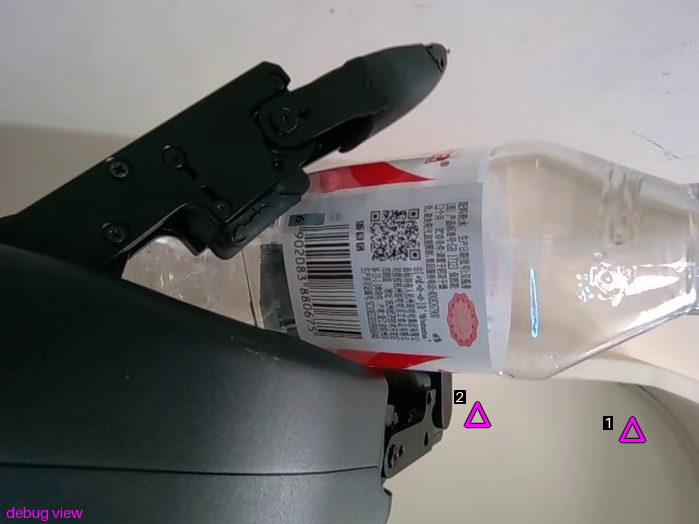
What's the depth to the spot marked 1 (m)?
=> 0.588 metres
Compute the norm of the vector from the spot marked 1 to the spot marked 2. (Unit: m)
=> 0.219 metres
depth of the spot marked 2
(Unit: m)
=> 0.583 metres
